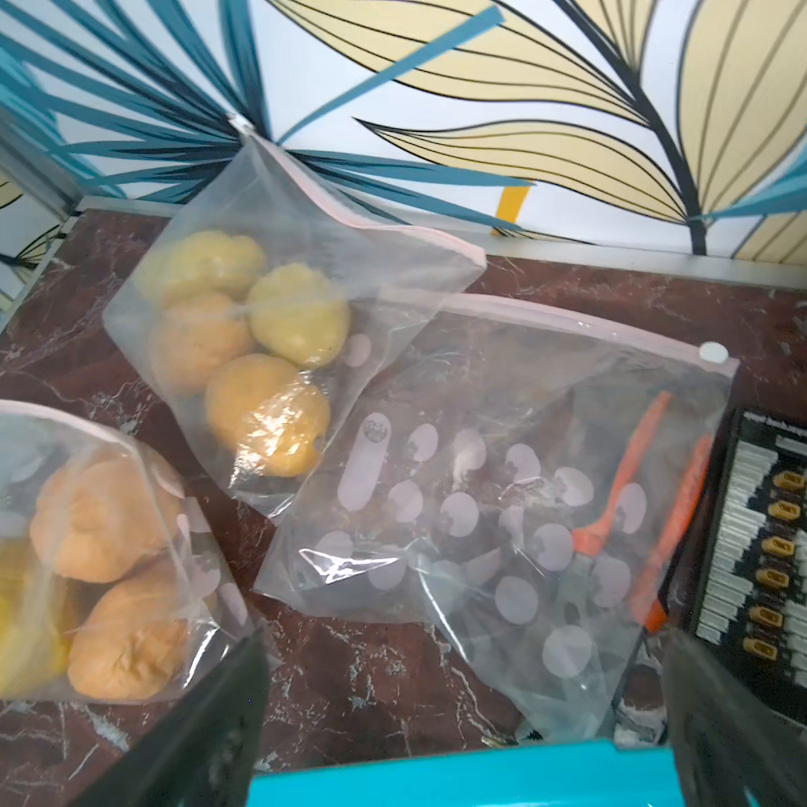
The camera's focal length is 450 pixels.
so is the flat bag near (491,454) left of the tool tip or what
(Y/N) N
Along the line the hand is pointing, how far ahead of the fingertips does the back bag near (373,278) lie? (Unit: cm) 25.3 centimetres
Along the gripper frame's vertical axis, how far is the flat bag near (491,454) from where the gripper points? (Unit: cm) Down 7.8 centimetres
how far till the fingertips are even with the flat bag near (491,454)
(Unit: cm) 19.2 centimetres
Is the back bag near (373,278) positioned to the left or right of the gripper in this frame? Left
